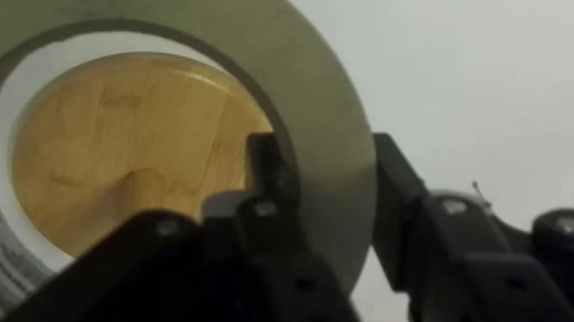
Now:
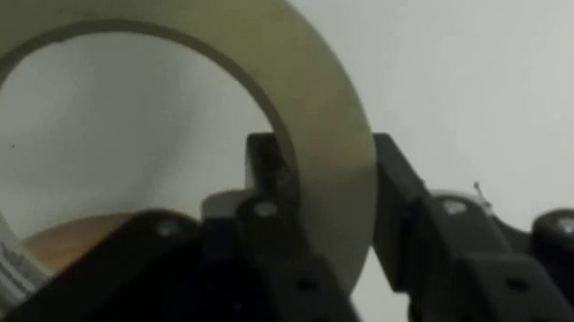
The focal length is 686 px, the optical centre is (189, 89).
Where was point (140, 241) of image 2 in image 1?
on the gripper
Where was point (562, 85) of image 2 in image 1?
out of view
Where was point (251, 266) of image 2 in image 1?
on the gripper
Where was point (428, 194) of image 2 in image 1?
on the gripper
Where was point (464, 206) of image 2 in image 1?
on the gripper
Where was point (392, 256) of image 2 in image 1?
on the gripper
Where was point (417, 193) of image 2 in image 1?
on the gripper
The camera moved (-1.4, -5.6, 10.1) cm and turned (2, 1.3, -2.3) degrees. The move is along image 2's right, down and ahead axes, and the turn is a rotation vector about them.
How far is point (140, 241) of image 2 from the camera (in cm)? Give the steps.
In image 1: it moves with the camera, so can't triangulate
Estimated depth ≈ 11.6 cm
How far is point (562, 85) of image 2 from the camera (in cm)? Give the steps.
In image 1: out of view, so can't triangulate
Estimated depth ≈ 24.4 cm
